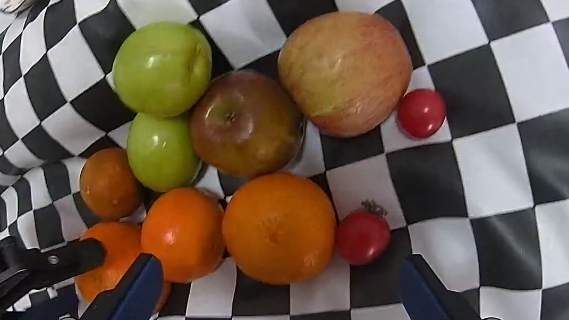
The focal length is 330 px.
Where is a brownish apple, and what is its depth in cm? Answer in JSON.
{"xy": [247, 124], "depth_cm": 14.5}
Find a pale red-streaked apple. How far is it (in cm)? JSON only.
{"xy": [346, 73], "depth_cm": 12.5}
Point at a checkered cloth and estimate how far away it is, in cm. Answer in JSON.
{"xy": [520, 31], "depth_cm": 10.6}
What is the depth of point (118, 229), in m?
0.188
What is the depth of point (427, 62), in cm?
13.2
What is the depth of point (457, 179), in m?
0.131
